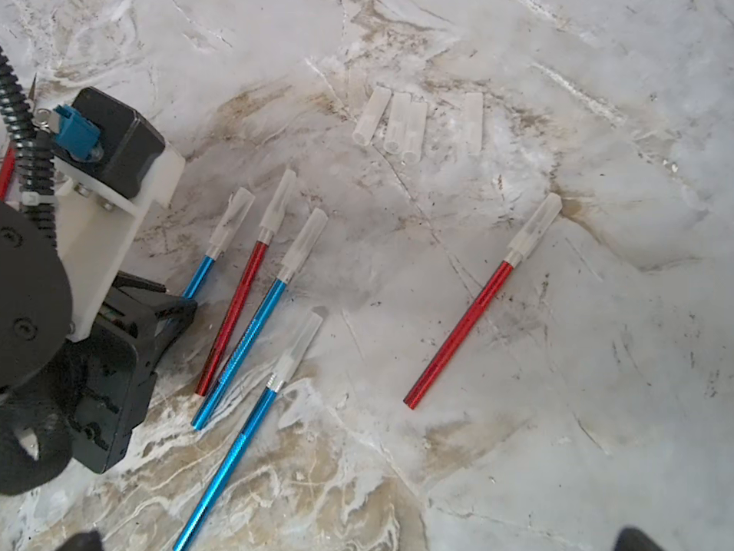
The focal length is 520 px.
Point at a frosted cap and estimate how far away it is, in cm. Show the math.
Location: (525, 241)
Edges: (508, 263), (559, 197)
Apparent span = sqrt((559 - 508)**2 + (263 - 197)**2) = 83 px
Actual span ~ 4.8 cm
Depth = focal length * actual span / apparent span = 520 * 4.8 / 83 = 30.1 cm
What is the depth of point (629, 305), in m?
0.282
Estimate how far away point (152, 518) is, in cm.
29.2
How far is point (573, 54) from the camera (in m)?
0.338
